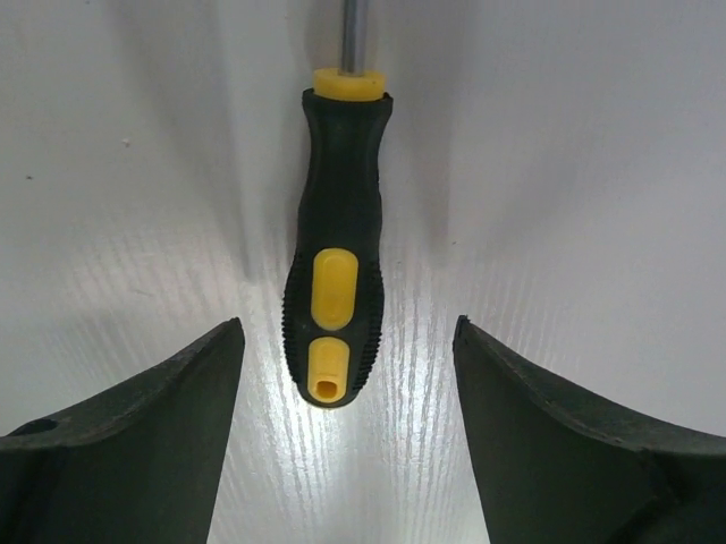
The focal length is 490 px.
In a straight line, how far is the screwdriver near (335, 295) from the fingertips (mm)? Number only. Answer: 20
